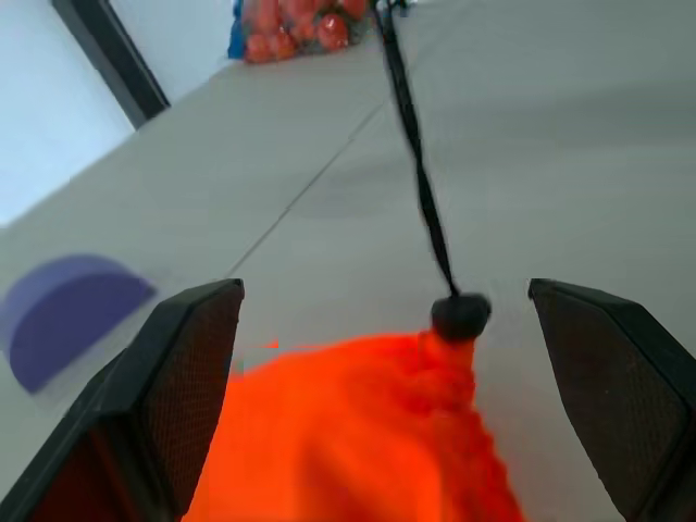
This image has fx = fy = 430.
Input: Determine the additional camera distance of the surface at [132, 103] over the surface at [218, 387].
Output: The surface at [132, 103] sits 805 millimeters further back.
Input: Ranking the surface at [98, 344] and the surface at [51, 38] by distance from the camera, which comes out farther?
Output: I think the surface at [51, 38].
Input: Depth of the surface at [324, 458] from the viewer?
Output: Roughly 126 millimeters.
Input: How far does the surface at [212, 315] lie from the point of view of this shot?
Output: The surface at [212, 315] sits about 82 millimeters away.
Input: Is the surface at [236, 238] more distant from the camera than 160 millimeters?
Output: yes
Input: How far is it from the surface at [212, 315] over to the surface at [98, 344]?
Output: That's roughly 256 millimeters.
